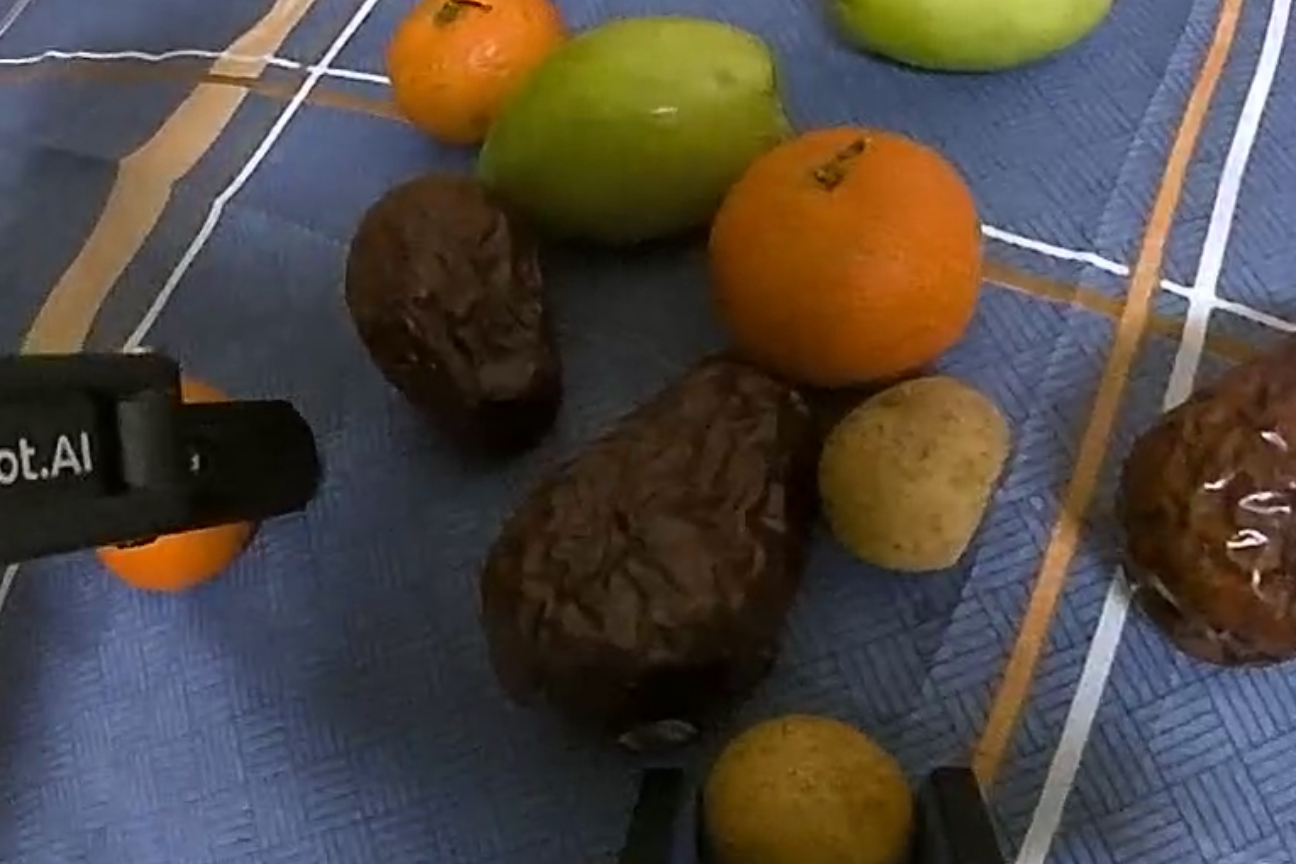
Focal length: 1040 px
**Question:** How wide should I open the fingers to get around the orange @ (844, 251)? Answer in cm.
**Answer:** 3.7 cm.

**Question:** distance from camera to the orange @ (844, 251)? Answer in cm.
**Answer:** 13.0 cm.

